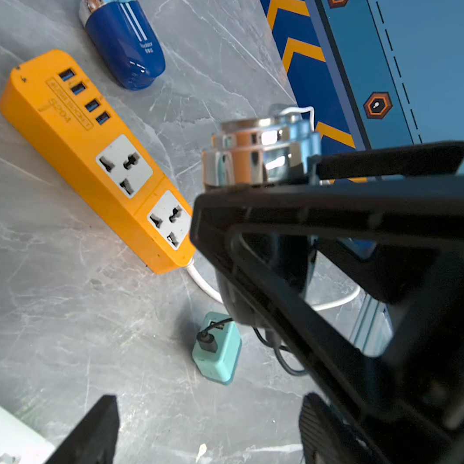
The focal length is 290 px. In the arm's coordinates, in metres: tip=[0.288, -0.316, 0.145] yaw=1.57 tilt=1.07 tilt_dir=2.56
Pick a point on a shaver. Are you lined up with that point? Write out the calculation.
Shaver: pixel (256, 153)
Going straight down, the gripper lands at: (62, 386)
Gap right in the image: about -0.017 m, after correcting for the viewing angle (in raw pixels, the point is right of the landing spot)
Gap up in the image: about 0.065 m
Image right, in the arm's axes = (cos(yaw), sin(yaw)) = (cos(1.57), sin(1.57)) = (0.001, 1.000)
Image up, in the arm's axes = (-sin(yaw), cos(yaw)) = (-1.000, 0.001)
Move = gap right * image right + gap up * image up = -0.017 * (0.001, 1.000) + 0.065 * (-1.000, 0.001) = (-0.065, -0.017) m
Goal = tip + move = (0.288, -0.316) + (-0.065, -0.017) = (0.223, -0.333) m
Distance to move = sqrt((-0.065)^2 + (-0.017)^2) = 0.067 m
Lined up (within 0.02 m)? 0.067 >= 0.02, so no
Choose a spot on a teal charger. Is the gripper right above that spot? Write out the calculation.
Teal charger: pixel (216, 348)
Going straight down, the gripper lands at: (62, 386)
Gap right in the image: about 0.109 m
Gap up in the image: about 0.022 m
Image right, in the arm's axes = (cos(yaw), sin(yaw)) = (cos(1.57), sin(1.57)) = (0.001, 1.000)
Image up, in the arm's axes = (-sin(yaw), cos(yaw)) = (-1.000, 0.001)
Move = gap right * image right + gap up * image up = 0.109 * (0.001, 1.000) + 0.022 * (-1.000, 0.001) = (-0.022, 0.109) m
Goal = tip + move = (0.288, -0.316) + (-0.022, 0.109) = (0.266, -0.207) m
Distance to move = sqrt((-0.022)^2 + 0.109^2) = 0.111 m
Lined up (within 0.02 m)? 0.111 >= 0.02, so no
